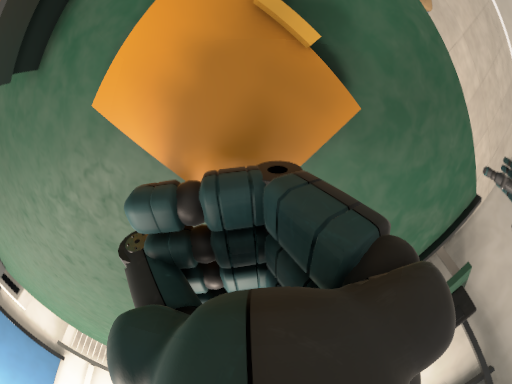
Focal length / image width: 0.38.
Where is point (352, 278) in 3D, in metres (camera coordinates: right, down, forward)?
(0.027, 0.024, 0.046)

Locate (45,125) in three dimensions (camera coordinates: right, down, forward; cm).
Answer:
(-35.6, -11.2, 17.6)

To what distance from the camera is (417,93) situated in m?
0.183

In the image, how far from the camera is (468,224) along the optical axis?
1455 millimetres

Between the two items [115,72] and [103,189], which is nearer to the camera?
[115,72]

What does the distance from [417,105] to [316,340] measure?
31.5 cm

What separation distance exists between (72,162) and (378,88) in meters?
0.459

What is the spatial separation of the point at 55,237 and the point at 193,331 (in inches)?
23.20

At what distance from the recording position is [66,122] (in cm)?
18.3

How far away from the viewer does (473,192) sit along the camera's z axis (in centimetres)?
27.7

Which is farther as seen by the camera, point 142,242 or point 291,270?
point 142,242

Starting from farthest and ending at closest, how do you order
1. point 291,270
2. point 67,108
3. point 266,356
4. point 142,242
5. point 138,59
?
1. point 67,108
2. point 138,59
3. point 142,242
4. point 291,270
5. point 266,356

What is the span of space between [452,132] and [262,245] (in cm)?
38.3

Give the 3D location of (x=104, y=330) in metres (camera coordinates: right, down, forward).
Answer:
(-0.913, 0.835, 0.710)

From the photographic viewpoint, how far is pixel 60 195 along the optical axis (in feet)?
0.804

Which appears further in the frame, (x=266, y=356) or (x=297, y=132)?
(x=297, y=132)

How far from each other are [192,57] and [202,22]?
0.108ft

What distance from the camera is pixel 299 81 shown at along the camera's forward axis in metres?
0.143

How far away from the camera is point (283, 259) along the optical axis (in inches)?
3.24

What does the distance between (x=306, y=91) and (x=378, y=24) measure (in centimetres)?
16.0

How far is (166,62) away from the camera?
129 mm

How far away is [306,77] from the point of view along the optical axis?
0.464 feet

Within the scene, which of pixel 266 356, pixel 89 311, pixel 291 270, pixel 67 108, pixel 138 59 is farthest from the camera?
pixel 89 311
